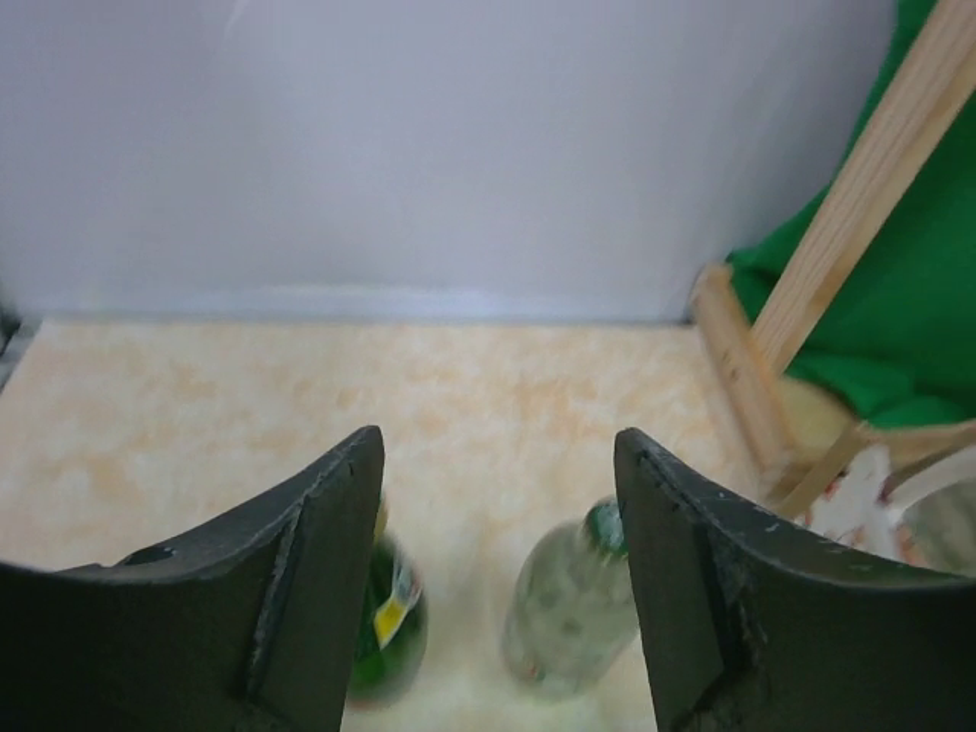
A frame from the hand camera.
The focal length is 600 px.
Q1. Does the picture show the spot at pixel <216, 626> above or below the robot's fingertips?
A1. below

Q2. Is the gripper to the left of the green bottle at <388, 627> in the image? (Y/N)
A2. N

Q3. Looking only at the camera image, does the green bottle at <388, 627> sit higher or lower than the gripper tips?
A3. lower

